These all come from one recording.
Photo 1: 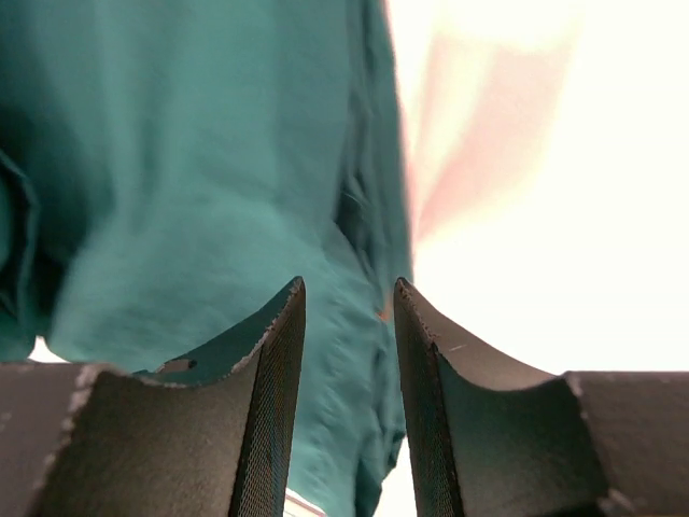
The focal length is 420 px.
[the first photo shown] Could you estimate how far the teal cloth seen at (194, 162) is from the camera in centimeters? 17.7 centimeters.
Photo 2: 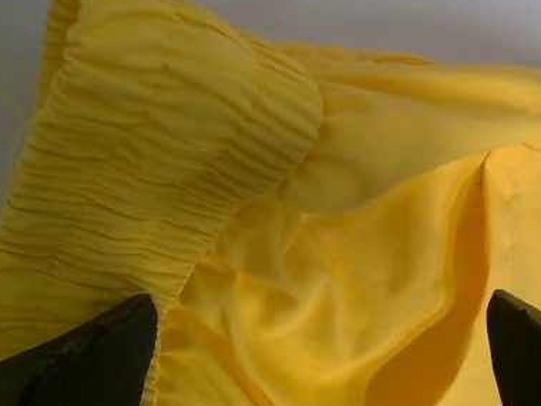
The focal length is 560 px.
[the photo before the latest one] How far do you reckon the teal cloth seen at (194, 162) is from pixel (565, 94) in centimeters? 13.9 centimeters.
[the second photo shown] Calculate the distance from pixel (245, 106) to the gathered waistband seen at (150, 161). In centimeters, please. 2.4 centimeters.
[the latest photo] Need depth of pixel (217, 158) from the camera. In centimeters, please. 13.1 centimeters.
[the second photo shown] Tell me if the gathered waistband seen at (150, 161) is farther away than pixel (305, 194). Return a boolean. False
